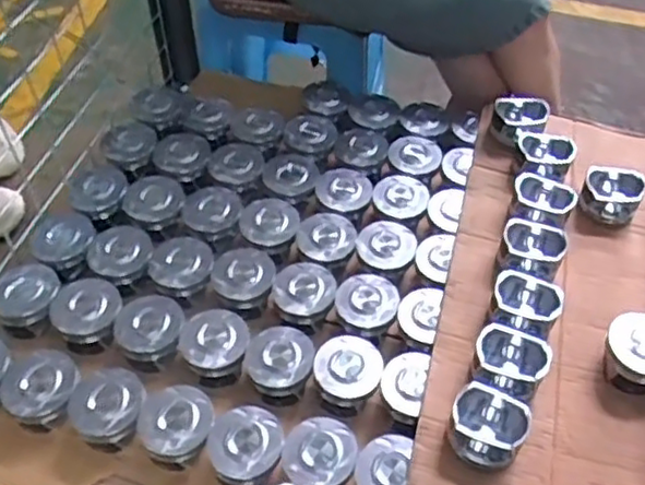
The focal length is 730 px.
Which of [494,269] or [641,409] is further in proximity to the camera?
[494,269]

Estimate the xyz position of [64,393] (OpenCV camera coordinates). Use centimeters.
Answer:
(-26.3, 15.5, 77.9)

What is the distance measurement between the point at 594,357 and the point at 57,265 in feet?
2.065

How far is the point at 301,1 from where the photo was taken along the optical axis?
3.561ft

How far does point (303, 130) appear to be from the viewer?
3.308 ft

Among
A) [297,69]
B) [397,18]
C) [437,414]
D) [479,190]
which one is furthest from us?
[297,69]

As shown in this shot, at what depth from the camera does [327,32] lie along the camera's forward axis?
3.697ft

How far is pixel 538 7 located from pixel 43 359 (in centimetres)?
73.5

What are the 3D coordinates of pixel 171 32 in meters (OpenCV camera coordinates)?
(-0.218, -0.307, 1.081)

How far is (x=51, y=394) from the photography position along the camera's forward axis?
773 millimetres

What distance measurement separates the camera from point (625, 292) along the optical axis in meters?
0.851

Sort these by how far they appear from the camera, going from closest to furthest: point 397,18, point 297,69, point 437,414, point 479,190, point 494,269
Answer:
point 437,414
point 494,269
point 479,190
point 397,18
point 297,69

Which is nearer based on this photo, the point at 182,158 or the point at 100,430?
the point at 100,430

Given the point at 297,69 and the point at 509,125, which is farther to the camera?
the point at 297,69

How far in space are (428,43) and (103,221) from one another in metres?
0.531

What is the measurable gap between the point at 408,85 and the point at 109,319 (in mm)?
1073

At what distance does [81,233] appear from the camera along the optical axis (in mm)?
915

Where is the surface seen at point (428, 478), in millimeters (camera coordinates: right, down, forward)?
(103, 229, 701)

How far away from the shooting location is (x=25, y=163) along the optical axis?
1.461 m

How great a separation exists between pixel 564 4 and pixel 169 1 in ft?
3.909

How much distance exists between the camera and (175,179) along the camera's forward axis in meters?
0.959

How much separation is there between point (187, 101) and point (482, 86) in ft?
1.403

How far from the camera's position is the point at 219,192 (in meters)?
0.945
